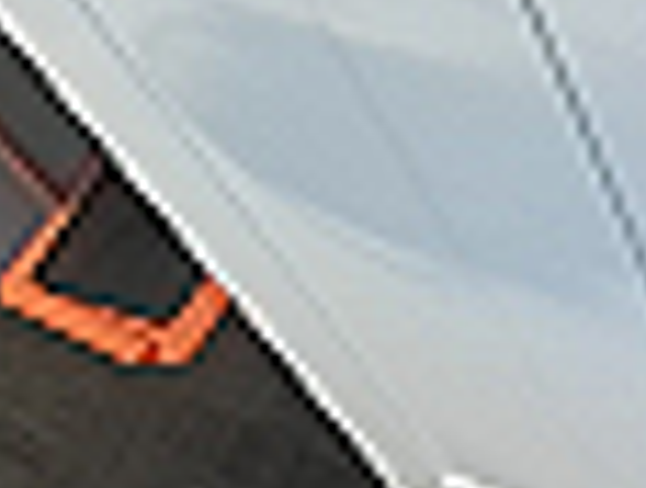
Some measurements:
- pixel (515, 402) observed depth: 79cm.
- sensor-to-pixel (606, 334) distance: 62cm.
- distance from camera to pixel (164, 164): 74cm.
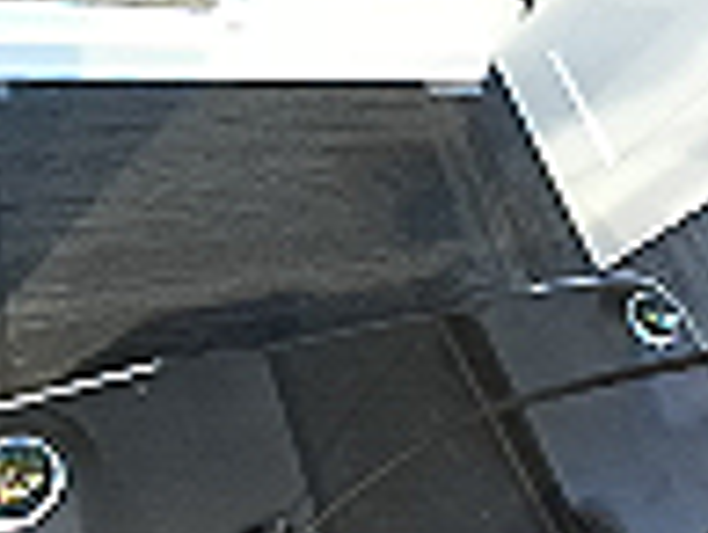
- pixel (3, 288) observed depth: 71cm.
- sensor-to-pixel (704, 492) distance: 55cm.
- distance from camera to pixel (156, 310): 76cm.
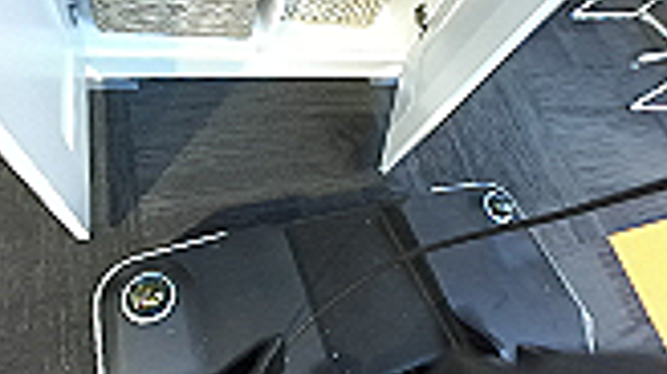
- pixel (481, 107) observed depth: 118cm.
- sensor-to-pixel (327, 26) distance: 98cm.
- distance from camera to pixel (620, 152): 134cm.
